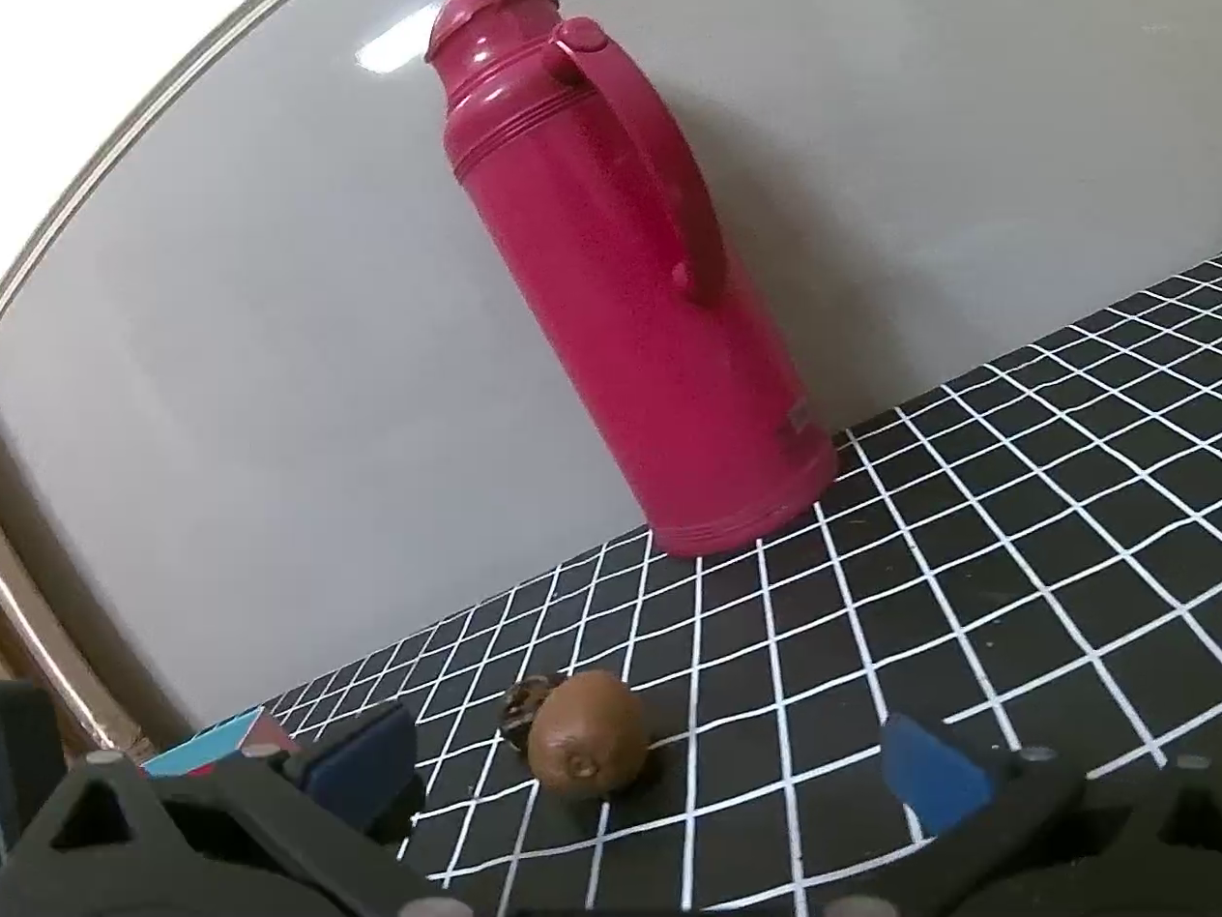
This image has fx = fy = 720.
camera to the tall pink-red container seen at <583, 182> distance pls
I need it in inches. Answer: That's 13.9 in.
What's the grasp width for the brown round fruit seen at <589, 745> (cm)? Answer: Something like 4.7 cm.
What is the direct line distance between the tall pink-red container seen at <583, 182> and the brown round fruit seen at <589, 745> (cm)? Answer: Somewhere around 28.5 cm.
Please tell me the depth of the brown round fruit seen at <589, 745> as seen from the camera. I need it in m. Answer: Close to 0.263 m.
